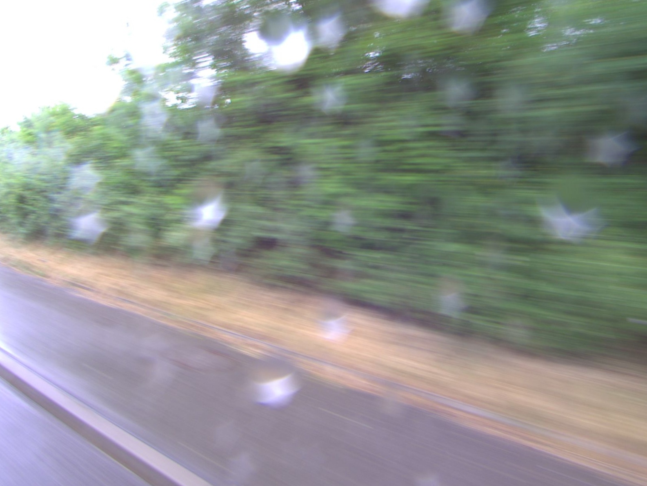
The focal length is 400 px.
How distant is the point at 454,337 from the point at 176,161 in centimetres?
601

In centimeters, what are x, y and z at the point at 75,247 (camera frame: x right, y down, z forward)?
(-611, 10, 1000)

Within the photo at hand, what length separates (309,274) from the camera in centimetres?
596

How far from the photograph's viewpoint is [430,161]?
5034 mm

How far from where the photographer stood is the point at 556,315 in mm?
4156

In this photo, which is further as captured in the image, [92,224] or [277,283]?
[92,224]

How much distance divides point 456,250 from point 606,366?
180cm

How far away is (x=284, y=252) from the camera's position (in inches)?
241

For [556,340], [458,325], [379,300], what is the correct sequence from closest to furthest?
[556,340]
[458,325]
[379,300]

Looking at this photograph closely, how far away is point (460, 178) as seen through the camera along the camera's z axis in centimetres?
465

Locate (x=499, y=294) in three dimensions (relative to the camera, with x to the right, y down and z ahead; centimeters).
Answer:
(191, 53, 432)

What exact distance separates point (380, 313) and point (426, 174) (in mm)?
1874

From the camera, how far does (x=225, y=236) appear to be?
693cm

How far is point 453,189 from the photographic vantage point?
214 inches

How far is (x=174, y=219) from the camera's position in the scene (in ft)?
25.4

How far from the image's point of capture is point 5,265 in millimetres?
10249

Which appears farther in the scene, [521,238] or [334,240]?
[334,240]

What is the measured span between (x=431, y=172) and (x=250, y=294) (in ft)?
10.7

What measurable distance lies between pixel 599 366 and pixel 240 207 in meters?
5.25

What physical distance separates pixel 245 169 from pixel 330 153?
1675 millimetres

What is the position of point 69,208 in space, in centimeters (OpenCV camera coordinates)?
(-580, -76, 929)

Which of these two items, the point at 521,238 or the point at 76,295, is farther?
the point at 76,295

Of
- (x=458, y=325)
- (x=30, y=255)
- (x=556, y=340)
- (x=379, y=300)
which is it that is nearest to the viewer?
(x=556, y=340)
